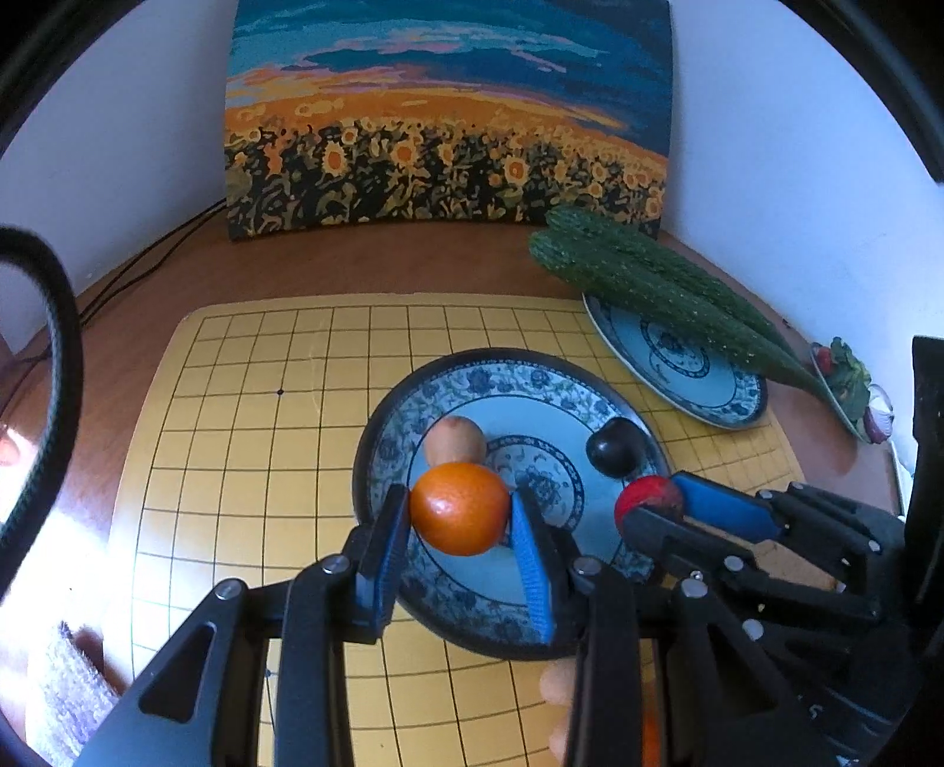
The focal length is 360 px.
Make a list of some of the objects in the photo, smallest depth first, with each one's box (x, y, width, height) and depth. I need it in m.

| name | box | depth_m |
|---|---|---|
| red strawberry | [614, 476, 70, 53] | 0.124 |
| brown egg | [424, 415, 63, 53] | 0.140 |
| yellow grid board | [105, 294, 698, 473] | 0.162 |
| blue patterned plate | [353, 349, 315, 310] | 0.182 |
| green cucumber | [530, 230, 293, 167] | 0.204 |
| blue patterned plate | [584, 294, 183, 136] | 0.220 |
| green cucumber | [546, 205, 250, 154] | 0.238 |

